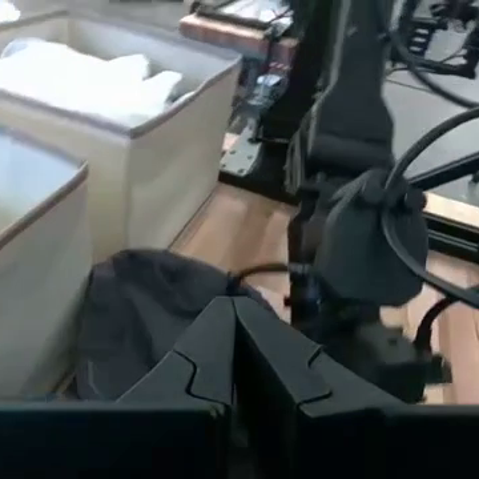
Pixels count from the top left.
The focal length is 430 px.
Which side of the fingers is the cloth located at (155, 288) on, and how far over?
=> Just about 2.0 inches left.
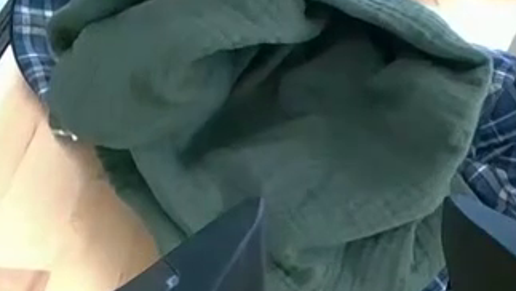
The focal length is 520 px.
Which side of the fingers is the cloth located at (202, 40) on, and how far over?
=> Just about 2.4 inches left.
